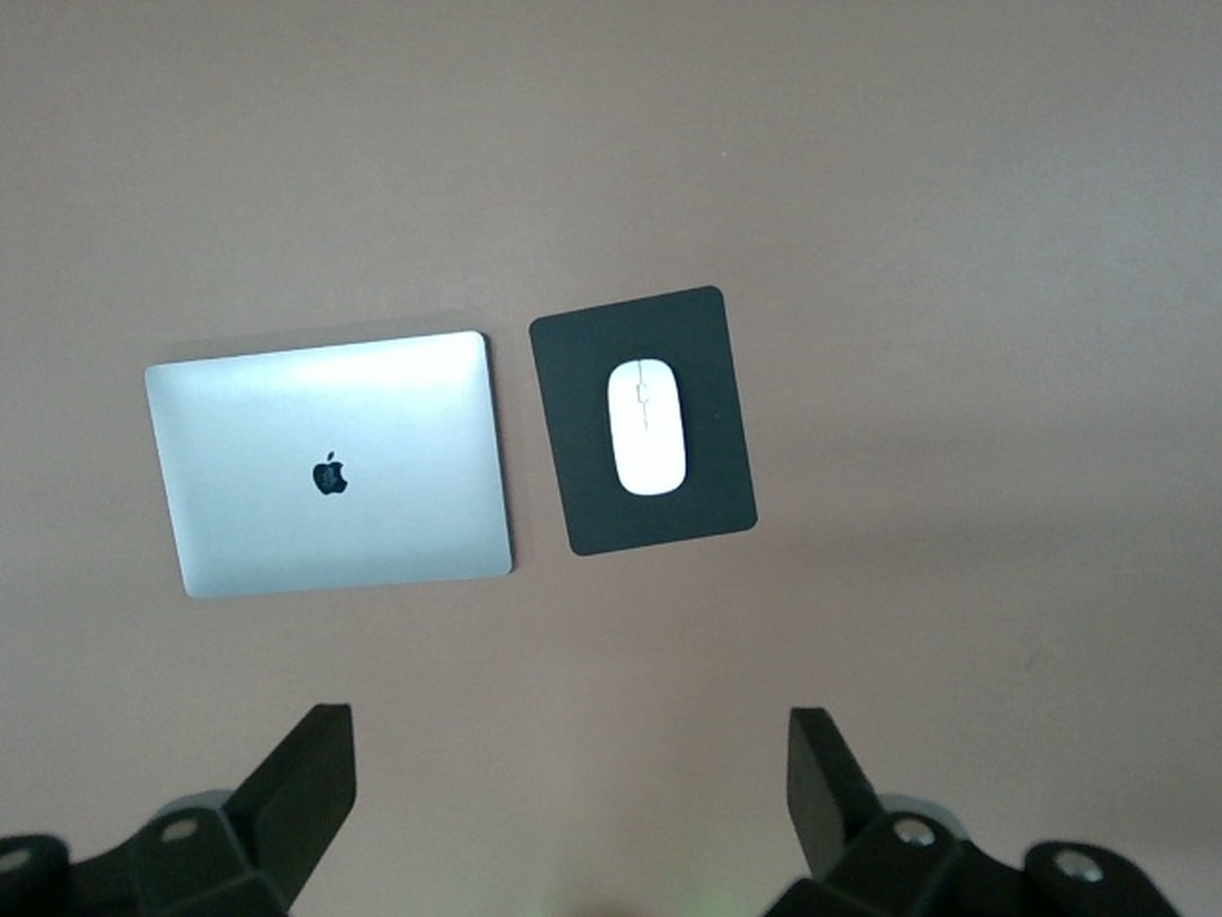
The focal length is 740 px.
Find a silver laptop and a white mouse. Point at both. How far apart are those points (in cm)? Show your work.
Silver laptop: at (325, 467), depth ≈ 64.4 cm
White mouse: at (642, 392), depth ≈ 61.3 cm
Difference in the image plane ≈ 28.2 cm
Depth difference = 64.4 - 61.3 = 3.1 cm
Straight-line distance = √(difference in the image plane² + depth difference²) = √(28.2² + 3.1²) = 28.4 cm
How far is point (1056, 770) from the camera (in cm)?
65.7
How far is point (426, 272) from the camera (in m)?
0.623
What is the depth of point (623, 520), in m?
0.644
